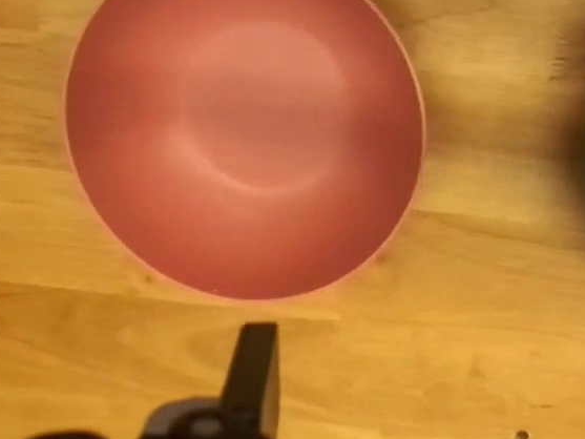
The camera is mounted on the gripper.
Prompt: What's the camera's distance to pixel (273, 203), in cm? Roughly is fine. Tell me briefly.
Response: The z-distance from the camera to pixel (273, 203) is 44 cm.

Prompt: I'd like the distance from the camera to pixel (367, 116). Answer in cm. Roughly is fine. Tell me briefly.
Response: The distance from the camera to pixel (367, 116) is 41 cm.

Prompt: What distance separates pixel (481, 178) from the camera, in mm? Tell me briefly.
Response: Pixel (481, 178) appears at a camera distance of 431 mm.

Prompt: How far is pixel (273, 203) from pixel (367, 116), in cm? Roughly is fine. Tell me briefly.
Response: Taking depth into account, pixel (273, 203) and pixel (367, 116) are 7 cm apart.

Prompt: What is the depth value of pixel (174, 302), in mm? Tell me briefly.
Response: Measured from the camera, pixel (174, 302) is 490 mm away.

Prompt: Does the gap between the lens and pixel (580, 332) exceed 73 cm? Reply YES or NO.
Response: NO

